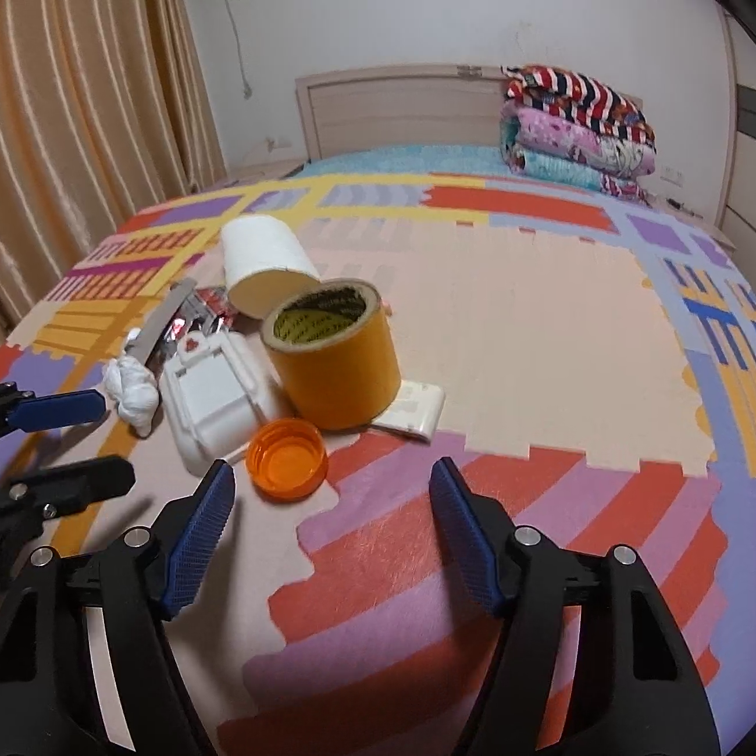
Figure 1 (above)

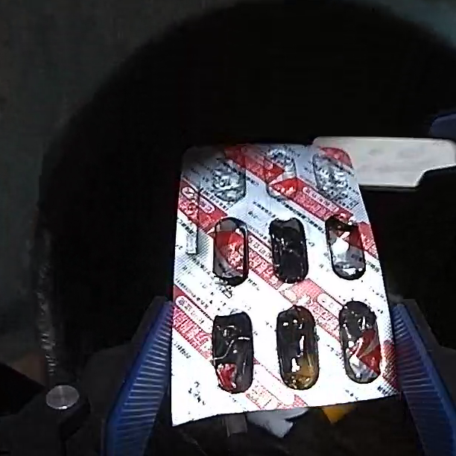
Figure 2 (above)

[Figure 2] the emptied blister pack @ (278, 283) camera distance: 12.2 centimeters
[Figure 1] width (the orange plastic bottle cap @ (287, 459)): 3.1 centimeters
